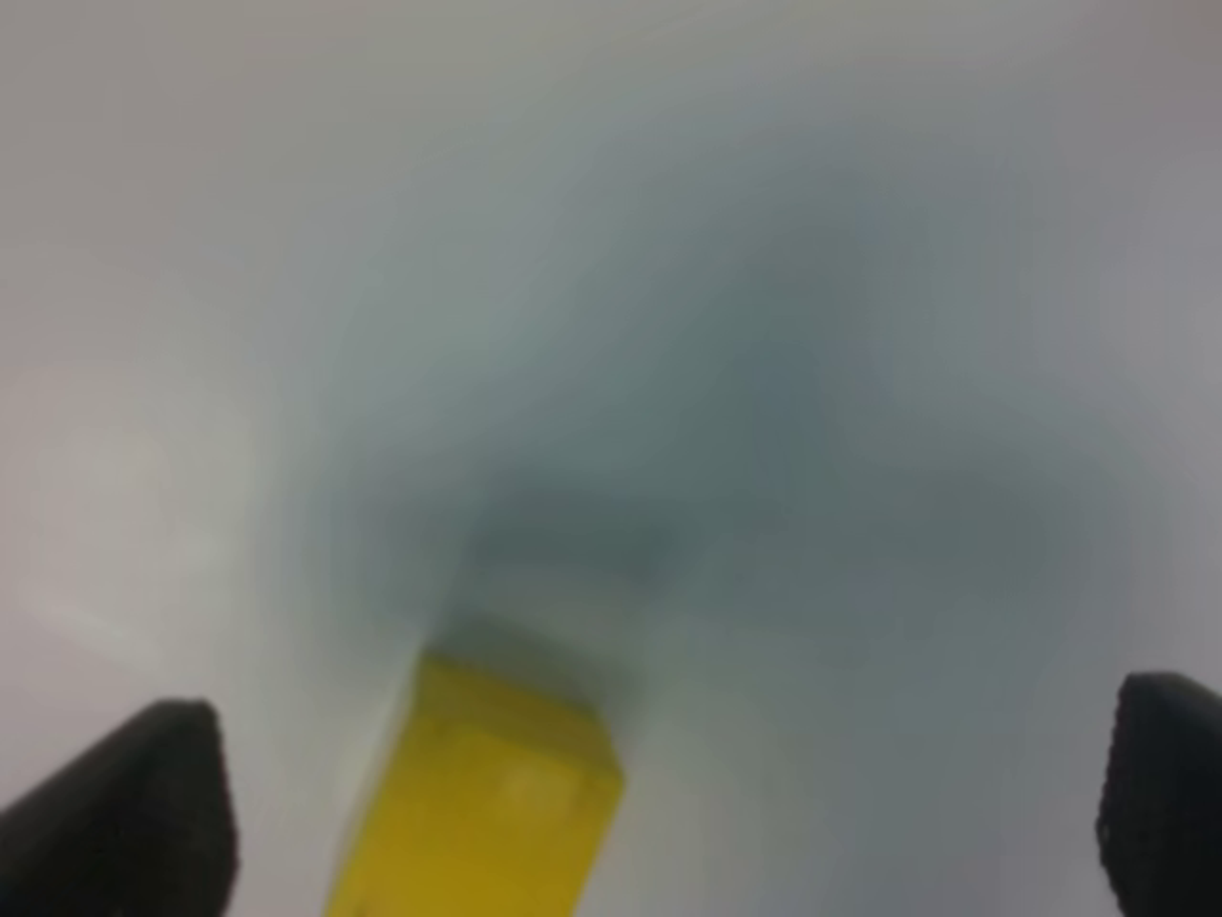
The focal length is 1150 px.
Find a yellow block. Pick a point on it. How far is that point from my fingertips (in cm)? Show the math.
Where the fingertips would meet: pixel (651, 761), depth ≈ 12.0 cm
Yellow block: pixel (503, 784), depth ≈ 19.2 cm
Forward = object depth - fingertip depth = 19.2 - 12.0 = 7.2 cm
Right of the fingertips ≈ -2.2 cm
Down from the fingertips ≈ 2.2 cm
Distance = sqrt(forward^2 + right^2 + down^2) = sqrt(7.2^2 + (-2.2)^2 + 2.2^2) = 7.8 cm
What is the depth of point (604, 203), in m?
0.229
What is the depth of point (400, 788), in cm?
19.0
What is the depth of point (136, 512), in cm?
22.1
